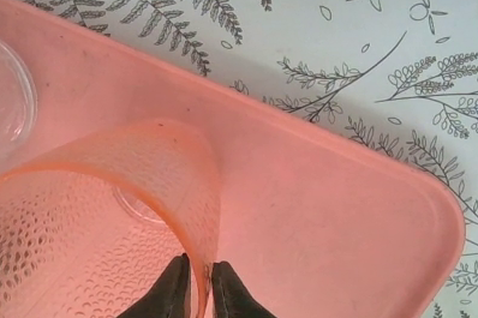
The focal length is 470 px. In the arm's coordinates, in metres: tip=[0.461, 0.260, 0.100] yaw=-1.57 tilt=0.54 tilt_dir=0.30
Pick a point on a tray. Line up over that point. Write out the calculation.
Tray: pixel (336, 204)
Spot straight below the gripper: (233, 190)
Offset right in the image ≈ 0.048 m
Offset up in the image ≈ -0.005 m
Image right, in the arm's axes = (cos(yaw), sin(yaw)) = (cos(-1.57), sin(-1.57)) = (0.001, -1.000)
Image up, in the arm's axes = (-sin(yaw), cos(yaw)) = (1.000, 0.001)
Move = offset right * image right + offset up * image up = 0.048 * (0.001, -1.000) + (-0.005) * (1.000, 0.001) = (-0.005, -0.048) m
Target = tip + move = (0.461, 0.260) + (-0.005, -0.048) = (0.456, 0.212) m
Length of the move = sqrt((-0.005)^2 + (-0.048)^2) = 0.048 m
Lined up before the move (within 0.02 m)? 0.048 >= 0.02, so no
